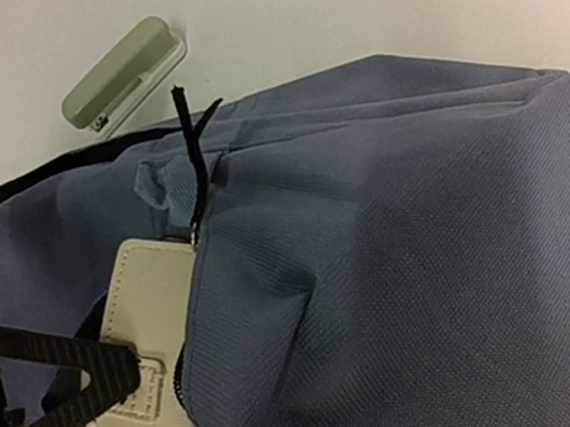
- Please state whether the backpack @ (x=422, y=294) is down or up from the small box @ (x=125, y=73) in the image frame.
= down
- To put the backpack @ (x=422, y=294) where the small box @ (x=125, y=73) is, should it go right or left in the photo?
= left
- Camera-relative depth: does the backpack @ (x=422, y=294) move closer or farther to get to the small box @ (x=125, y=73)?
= farther
